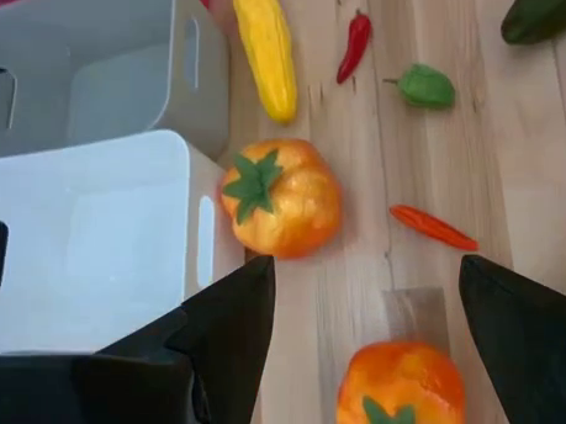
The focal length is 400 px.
Using the gripper's own axes, the move from the fingertips to the white basket at 109,47 is 22.1 cm to the left, 6.9 cm up and 30.6 cm forward.
The small red chili at 360,22 sits 24.9 cm from the gripper's fingertips.
The TCP, moving up or down in the tool frame to center on the orange tomato at 402,374, needs to go 9.3 cm down.
The lateral move that lines the hand up with the orange tomato at 402,374 is 2.6 cm to the right.
The axial distance from the jaws to the orange tomato at 402,374 is 6.4 cm.
